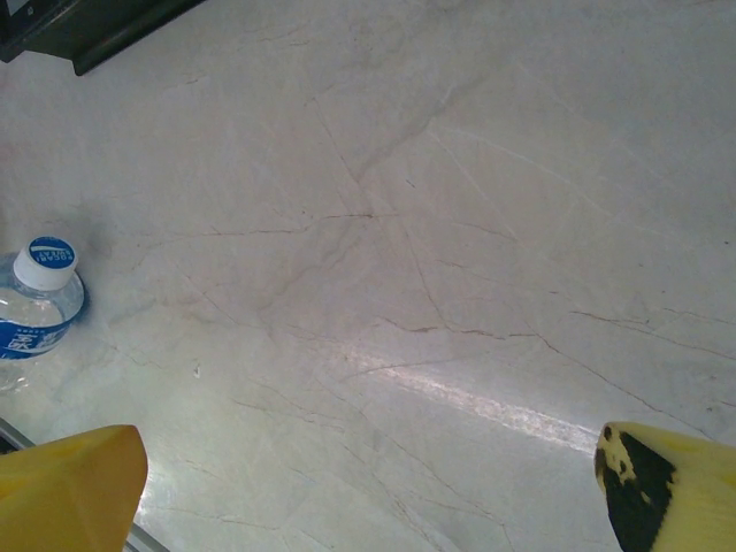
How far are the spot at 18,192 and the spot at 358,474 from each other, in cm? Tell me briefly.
34.5 cm or so.

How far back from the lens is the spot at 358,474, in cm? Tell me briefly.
I'd estimate 22.7 cm.

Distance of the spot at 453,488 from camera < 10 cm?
Nope

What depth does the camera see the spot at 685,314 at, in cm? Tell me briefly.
The spot at 685,314 sits about 14.2 cm away.

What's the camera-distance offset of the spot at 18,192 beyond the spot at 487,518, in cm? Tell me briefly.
The spot at 18,192 sits 16.4 cm further back.

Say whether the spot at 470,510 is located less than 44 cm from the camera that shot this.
Yep

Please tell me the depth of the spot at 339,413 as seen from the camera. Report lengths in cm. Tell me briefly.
About 22.5 cm from the camera.

